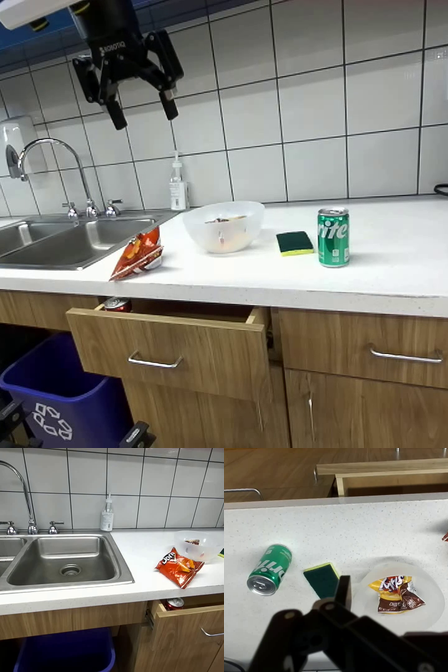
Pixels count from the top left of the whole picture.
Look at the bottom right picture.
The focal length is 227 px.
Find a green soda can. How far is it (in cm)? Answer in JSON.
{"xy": [270, 569], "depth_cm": 43.0}
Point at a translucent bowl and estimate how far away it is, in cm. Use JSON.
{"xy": [432, 606], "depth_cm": 52.1}
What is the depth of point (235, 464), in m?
0.867
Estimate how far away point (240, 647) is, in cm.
73.9
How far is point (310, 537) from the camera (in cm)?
48.4
